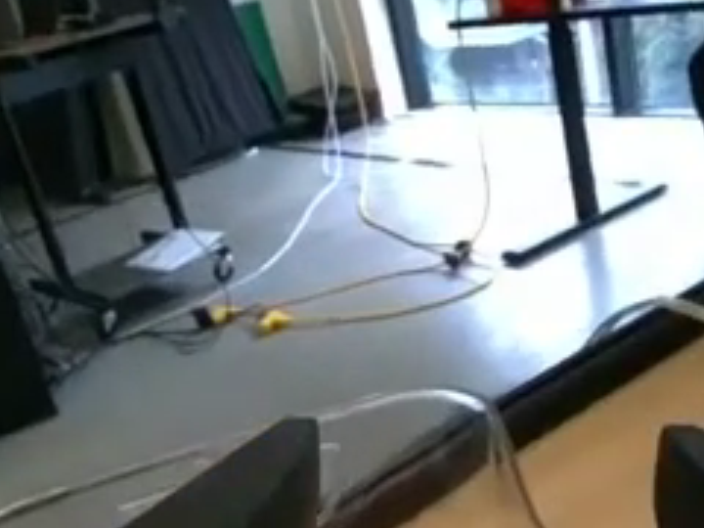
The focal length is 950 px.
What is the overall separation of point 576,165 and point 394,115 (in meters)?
2.391

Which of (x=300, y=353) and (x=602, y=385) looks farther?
(x=300, y=353)

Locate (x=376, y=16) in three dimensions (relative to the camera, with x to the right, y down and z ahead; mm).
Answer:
(147, -1379, 5348)

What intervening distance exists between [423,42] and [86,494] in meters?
3.588

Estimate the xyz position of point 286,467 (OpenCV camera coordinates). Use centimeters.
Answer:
(-0.6, 1.9, 9.0)

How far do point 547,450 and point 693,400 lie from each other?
79 millimetres

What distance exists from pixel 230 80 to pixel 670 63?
2423 millimetres

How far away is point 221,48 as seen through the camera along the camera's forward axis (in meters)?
5.307

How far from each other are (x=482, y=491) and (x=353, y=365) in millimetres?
2179

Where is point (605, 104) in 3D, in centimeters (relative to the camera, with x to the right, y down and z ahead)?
(119.9, -75.1, 444.6)

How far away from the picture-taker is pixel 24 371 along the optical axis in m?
2.708

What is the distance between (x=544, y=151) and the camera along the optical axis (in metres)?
4.118

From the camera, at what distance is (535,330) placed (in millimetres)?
2544

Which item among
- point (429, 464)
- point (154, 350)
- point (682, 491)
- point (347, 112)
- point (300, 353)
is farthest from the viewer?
point (347, 112)

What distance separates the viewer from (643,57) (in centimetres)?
418.8

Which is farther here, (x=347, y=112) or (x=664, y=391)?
(x=347, y=112)

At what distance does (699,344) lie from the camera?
20.22 inches

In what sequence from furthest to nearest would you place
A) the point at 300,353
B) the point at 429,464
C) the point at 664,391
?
the point at 300,353, the point at 664,391, the point at 429,464

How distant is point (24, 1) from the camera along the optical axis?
3.123 metres

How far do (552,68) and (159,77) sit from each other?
262.3cm

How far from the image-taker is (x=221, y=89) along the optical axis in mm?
5321

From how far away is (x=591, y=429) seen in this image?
0.460m
